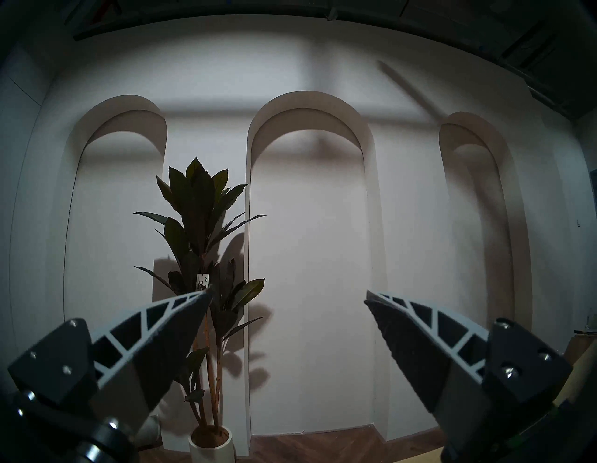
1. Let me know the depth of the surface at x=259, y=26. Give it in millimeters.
1499 millimeters, roughly.
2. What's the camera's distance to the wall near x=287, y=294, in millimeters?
1400 millimeters from the camera.
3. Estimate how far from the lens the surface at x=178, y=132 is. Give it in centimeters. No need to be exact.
Approximately 130 centimeters.
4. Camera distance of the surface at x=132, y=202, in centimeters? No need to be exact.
139 centimeters from the camera.
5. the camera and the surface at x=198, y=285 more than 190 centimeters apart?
No
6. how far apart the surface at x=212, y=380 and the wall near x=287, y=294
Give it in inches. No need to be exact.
Around 24 inches.
